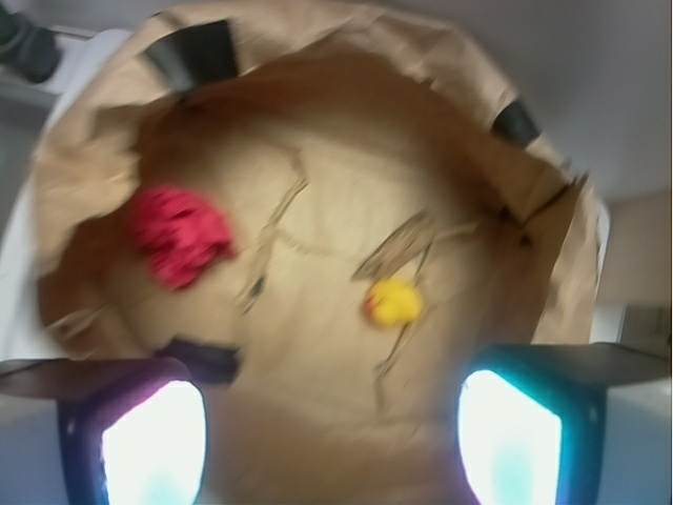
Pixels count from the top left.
camera depth of the spot at pixel <482, 128> (inches): 6.2
the spot at pixel <482, 128> to the spot at pixel <420, 45> dist (inches): 1.9
the spot at pixel <394, 420> → the spot at pixel <631, 37> length (inches): 9.7
